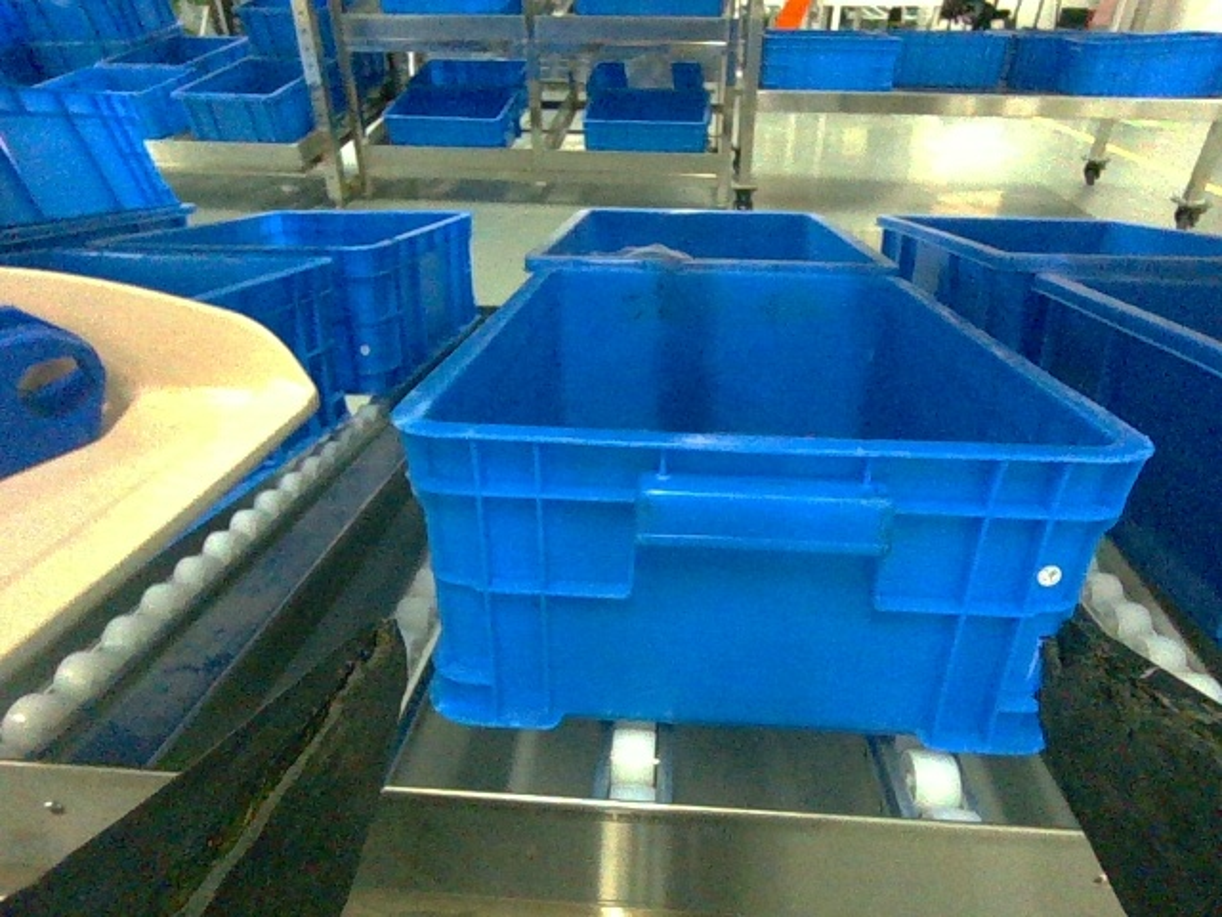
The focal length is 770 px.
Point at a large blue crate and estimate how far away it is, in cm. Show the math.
Position in the image: (707, 488)
Edge pixels: (413, 485), (1113, 523)
Size in the image = sqrt((1113 - 413)**2 + (523 - 485)**2) = 701 px
True size ~ 29.9 cm
Distance = focal length * true size / size in the image = 770 * 29.9 / 701 = 32.8 cm
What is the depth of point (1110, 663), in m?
0.087
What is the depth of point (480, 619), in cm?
36.2
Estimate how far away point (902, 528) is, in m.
0.329
